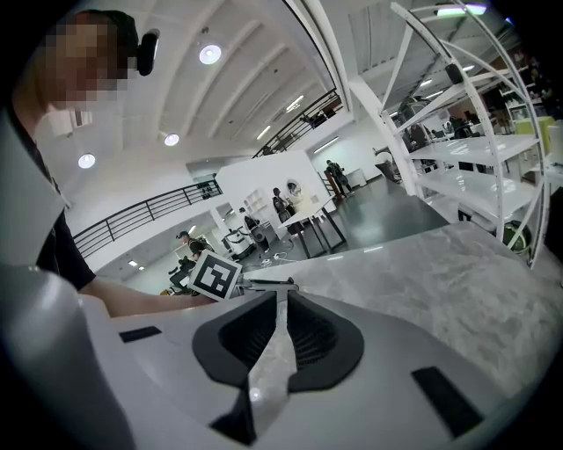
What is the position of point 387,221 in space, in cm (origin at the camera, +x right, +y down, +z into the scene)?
(158.6, -6.1, 169.9)

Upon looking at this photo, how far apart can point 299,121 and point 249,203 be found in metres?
3.791

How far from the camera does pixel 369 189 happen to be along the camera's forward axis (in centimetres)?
386.7

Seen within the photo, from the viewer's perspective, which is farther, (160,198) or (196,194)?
(196,194)

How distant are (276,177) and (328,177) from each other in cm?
206.8

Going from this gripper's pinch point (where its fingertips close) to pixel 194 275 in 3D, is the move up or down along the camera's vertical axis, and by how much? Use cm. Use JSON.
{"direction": "down", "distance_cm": 2.3}

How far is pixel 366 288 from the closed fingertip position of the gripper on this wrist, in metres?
0.276

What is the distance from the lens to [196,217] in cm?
468.5

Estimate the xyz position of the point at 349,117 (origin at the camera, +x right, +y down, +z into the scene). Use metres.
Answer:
(2.217, -3.583, 3.373)

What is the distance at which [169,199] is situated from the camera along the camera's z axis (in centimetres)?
399.8

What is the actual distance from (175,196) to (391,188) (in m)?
6.985

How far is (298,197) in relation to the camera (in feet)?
12.456

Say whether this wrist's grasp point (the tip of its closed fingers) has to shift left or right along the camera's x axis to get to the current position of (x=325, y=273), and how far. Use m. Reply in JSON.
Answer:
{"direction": "right", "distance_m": 0.147}

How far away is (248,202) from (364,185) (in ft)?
15.356

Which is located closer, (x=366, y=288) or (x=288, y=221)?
(x=366, y=288)

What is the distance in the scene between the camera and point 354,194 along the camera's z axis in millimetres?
4278

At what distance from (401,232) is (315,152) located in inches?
202.55

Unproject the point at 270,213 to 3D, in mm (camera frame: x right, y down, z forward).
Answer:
(-406, -440, 4529)

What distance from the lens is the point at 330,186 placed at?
16.068ft

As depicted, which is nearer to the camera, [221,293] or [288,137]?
[221,293]

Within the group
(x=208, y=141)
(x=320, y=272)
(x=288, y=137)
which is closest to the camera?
(x=320, y=272)

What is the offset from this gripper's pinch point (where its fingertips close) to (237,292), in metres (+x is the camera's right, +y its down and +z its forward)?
(-0.065, 0.054, 0.089)

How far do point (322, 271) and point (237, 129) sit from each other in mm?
8425

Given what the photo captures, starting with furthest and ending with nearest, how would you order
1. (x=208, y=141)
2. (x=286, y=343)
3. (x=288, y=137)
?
(x=208, y=141), (x=288, y=137), (x=286, y=343)

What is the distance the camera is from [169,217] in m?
3.763

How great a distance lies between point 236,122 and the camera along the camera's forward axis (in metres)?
5.693

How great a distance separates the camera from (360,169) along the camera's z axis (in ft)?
15.329
